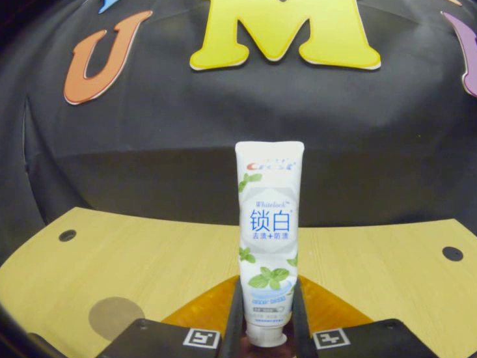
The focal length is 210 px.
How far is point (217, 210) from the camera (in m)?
0.448
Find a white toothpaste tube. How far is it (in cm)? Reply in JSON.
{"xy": [269, 160], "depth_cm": 10.7}
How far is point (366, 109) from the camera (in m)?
0.306
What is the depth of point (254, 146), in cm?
10.9
